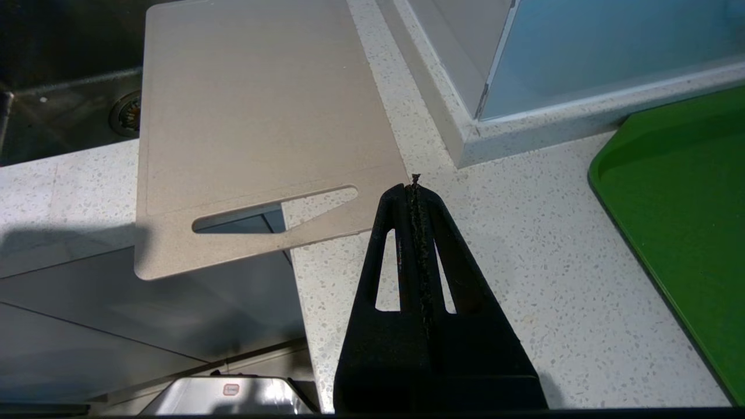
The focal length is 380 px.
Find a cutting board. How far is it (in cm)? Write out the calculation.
Position in the image: (256, 105)
Endpoints: (139, 140), (396, 140)
Size in the image = 396 - 139 = 257 px
True size ≈ 26.0 cm
Depth = focal length * true size / size in the image = 380 * 26.0 / 257 = 38.4 cm
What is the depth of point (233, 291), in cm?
57.1
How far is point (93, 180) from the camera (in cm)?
36.2
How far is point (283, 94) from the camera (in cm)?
39.9
